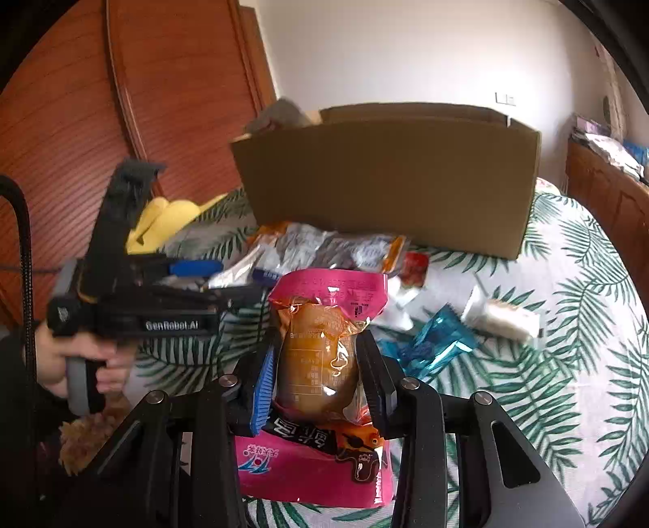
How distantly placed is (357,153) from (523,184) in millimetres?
144

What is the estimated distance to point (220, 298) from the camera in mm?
170

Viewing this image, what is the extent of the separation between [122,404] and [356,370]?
0.653ft

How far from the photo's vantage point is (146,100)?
58.0cm

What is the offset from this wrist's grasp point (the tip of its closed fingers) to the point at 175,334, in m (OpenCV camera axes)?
(-0.089, 0.004, 0.004)

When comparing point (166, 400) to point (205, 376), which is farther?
point (205, 376)

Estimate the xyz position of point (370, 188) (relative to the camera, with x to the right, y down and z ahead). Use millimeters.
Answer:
(47, -72, 212)

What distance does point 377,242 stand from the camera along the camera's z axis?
0.711 feet

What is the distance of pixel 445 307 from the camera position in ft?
0.496

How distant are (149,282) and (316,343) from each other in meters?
0.175

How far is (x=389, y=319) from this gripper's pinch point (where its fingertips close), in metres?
0.059

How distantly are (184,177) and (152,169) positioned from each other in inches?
34.98

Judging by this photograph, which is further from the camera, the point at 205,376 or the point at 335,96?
the point at 335,96

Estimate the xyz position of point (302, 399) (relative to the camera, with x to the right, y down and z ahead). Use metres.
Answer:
(-0.006, 0.052, 0.090)

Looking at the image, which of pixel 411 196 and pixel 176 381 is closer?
pixel 176 381

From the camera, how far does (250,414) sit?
0.221 feet

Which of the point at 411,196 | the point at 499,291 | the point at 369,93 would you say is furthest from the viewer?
the point at 369,93

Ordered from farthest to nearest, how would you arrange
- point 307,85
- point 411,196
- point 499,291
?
point 307,85 → point 411,196 → point 499,291

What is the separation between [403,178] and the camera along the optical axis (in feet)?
0.627

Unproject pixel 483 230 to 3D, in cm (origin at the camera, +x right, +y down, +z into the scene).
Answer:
(14.7, -3.4, 18.5)

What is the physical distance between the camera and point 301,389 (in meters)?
0.092

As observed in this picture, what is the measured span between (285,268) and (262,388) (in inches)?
5.75

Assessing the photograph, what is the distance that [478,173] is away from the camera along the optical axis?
0.510ft

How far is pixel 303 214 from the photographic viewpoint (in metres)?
0.270

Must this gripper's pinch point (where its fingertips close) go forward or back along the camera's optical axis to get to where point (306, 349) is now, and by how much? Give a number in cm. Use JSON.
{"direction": "back", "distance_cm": 2.9}

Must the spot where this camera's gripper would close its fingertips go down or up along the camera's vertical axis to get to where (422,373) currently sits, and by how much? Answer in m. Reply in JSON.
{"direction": "down", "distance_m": 0.021}

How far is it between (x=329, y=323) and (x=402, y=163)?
0.481 ft
